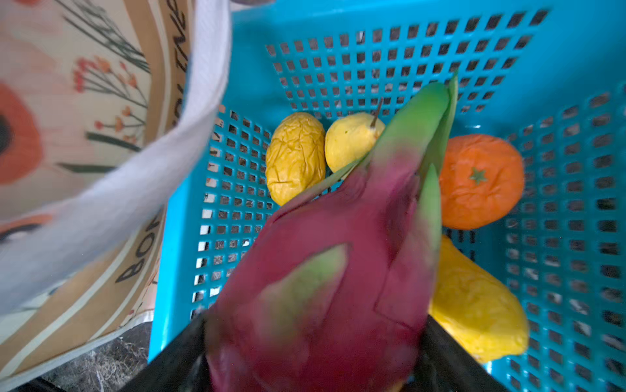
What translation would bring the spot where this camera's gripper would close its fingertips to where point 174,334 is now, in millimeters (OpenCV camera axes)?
(-81, 27, 35)

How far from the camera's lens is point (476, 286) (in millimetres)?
134

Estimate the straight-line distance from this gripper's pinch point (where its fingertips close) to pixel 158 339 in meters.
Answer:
0.100

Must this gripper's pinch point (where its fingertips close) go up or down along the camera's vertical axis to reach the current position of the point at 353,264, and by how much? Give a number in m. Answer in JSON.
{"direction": "up", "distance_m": 0.028}

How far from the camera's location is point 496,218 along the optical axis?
0.144 m

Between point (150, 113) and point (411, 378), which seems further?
point (150, 113)

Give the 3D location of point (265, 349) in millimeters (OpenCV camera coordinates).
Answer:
(-14, 44, 67)

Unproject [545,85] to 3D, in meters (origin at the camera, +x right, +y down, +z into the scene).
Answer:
(0.150, -0.066, 0.140)

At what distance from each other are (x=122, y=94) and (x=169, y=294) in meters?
0.104

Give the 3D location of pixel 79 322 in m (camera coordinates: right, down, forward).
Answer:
(-0.160, 0.082, 0.149)

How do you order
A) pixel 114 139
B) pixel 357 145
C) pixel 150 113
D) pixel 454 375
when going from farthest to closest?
pixel 357 145 → pixel 150 113 → pixel 114 139 → pixel 454 375

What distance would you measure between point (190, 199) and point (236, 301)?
0.087m

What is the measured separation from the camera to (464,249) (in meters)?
0.188

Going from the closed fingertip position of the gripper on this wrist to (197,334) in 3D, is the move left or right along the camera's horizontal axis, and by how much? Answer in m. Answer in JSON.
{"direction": "left", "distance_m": 0.040}

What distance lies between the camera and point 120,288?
6.50 inches

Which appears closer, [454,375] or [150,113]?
[454,375]

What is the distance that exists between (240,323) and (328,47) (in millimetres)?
154

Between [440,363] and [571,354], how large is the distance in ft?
0.439

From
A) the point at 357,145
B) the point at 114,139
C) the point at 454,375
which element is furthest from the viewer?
the point at 357,145

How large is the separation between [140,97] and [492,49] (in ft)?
0.666

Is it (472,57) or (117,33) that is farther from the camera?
(472,57)

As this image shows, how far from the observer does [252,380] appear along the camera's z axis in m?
0.065

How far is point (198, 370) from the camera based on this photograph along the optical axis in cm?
7.9

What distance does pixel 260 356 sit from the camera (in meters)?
0.066

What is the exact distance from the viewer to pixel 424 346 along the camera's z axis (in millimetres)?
77

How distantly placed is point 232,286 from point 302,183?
9.9 centimetres

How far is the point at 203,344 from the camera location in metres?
0.081
